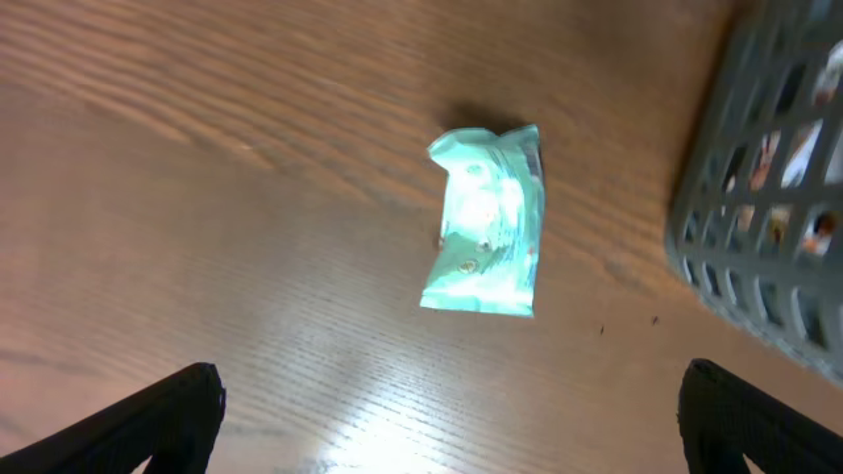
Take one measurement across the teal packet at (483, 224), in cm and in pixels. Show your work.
True size ≈ 11.4 cm
Opposite edges: (479, 311), (488, 131)
Size in the image = sqrt((488 - 479)^2 + (311 - 131)^2) = 180 px
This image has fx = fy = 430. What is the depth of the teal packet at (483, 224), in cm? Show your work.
Distance = focal length * true size / size in the image = 430 * 11.4 / 180 = 27.2 cm
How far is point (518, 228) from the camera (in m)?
0.258
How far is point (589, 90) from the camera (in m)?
0.289
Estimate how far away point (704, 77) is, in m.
0.287
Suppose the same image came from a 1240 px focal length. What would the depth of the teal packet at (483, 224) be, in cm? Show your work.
Distance = focal length * true size / size in the image = 1240 * 11.4 / 180 = 78.5 cm
